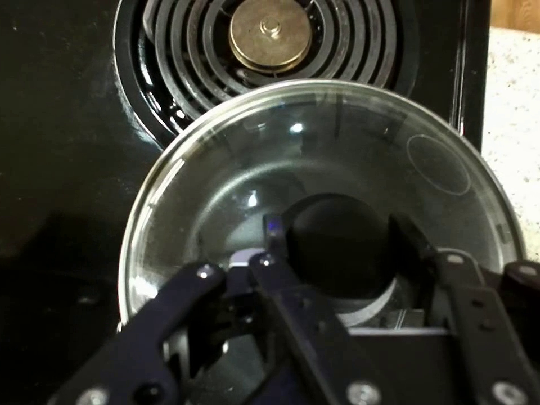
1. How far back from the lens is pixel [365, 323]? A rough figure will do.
roughly 17 centimeters
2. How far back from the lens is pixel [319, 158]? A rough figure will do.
roughly 21 centimeters
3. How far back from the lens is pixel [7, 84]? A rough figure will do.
roughly 31 centimeters
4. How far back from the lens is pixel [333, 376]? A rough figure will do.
roughly 7 centimeters
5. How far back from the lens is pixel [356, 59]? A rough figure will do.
roughly 31 centimeters
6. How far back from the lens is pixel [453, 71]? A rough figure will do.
roughly 32 centimeters
